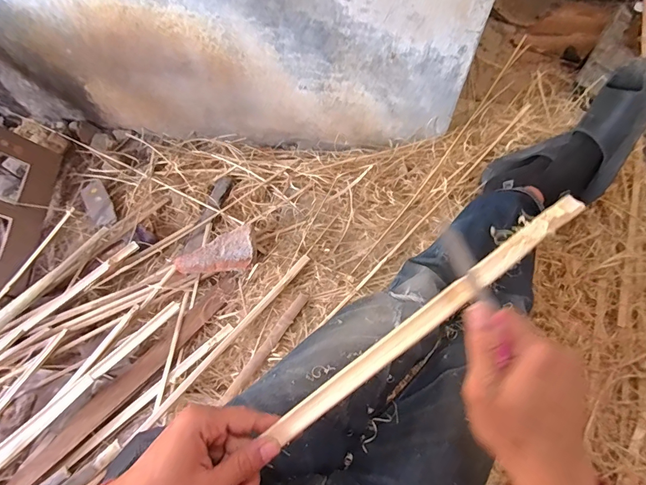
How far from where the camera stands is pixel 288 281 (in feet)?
2.873

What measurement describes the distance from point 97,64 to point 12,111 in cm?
37.1

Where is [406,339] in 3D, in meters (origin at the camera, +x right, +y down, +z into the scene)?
(0.069, 0.081, 0.318)

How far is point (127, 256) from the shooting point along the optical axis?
0.925 m

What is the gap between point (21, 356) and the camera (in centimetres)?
82.6

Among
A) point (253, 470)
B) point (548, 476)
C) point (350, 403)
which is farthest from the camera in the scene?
point (350, 403)

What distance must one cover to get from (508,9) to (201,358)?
1400 millimetres

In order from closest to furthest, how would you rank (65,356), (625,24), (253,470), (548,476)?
1. (548,476)
2. (253,470)
3. (65,356)
4. (625,24)

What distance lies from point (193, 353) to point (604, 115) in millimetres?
951

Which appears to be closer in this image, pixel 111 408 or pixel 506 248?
pixel 506 248

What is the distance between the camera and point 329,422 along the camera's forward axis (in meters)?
0.481

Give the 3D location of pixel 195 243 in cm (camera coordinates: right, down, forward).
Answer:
(-31.0, 0.6, 97.3)

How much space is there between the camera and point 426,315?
32.5 centimetres

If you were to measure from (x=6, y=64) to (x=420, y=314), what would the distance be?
45.99 inches

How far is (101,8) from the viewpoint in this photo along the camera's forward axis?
0.818 meters

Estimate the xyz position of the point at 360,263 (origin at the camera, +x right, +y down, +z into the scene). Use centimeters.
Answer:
(8.6, 5.2, 90.3)

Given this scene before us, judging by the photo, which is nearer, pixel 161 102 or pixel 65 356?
pixel 65 356

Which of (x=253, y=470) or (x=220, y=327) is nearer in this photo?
(x=253, y=470)

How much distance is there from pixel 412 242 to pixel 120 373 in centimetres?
70.4

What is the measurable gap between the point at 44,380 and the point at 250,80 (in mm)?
781

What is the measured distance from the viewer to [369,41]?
785 mm

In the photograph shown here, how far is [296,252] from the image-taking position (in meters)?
0.914

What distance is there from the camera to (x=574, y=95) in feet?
3.384
